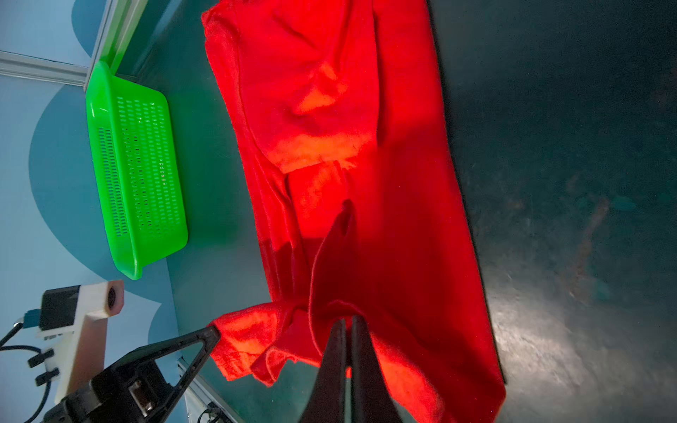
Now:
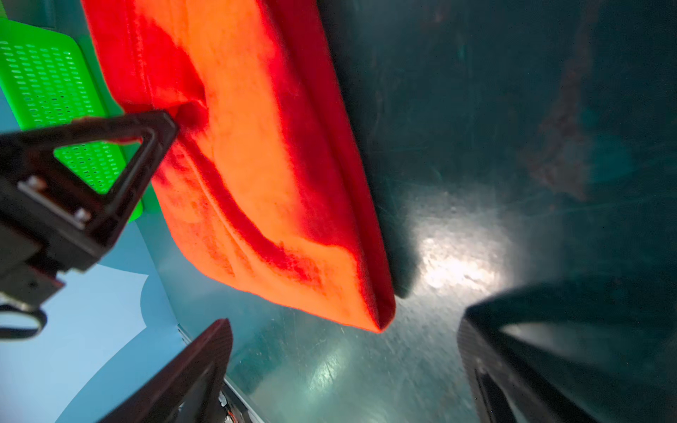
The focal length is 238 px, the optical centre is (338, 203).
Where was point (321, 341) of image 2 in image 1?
hidden
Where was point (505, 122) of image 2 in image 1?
[550, 261]
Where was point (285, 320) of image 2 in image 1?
hidden
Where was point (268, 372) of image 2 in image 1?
hidden
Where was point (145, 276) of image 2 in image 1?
[159, 304]
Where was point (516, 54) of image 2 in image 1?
[556, 234]
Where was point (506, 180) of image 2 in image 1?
[550, 289]
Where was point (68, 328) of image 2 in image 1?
hidden
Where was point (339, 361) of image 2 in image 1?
hidden
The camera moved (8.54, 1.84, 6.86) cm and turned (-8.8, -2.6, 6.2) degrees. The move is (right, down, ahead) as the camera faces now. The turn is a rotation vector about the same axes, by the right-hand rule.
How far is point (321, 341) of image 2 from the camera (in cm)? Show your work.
In image 1: hidden, so can't triangulate
Depth by eye ≈ 16.8 cm
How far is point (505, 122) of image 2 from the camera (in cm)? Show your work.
In image 1: (550, 261)
Lens distortion: small
With the camera's turn undone = (550, 261) rotated by (8.8, 2.6, -6.2) degrees = (569, 201)
Shift in y = 201 - 122 = 79 px
Pixels from centre = 201 - 203 = -2 px
Depth = (focal length · move down - pixels from centre · move ahead) / shift = (238 · 1.84 - (-2) · 6.86) / 79 = (437.92 - (-13.72)) / 79 = 451.64 / 79 = 5.7 cm
